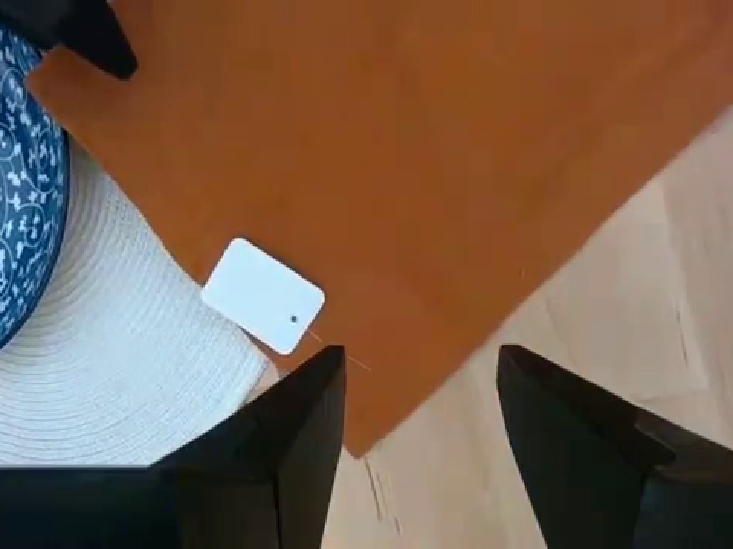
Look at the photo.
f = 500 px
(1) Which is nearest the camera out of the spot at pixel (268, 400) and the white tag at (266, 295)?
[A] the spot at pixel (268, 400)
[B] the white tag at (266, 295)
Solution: [A]
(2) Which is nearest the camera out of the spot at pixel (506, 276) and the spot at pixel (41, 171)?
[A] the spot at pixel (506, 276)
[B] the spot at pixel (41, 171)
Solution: [A]
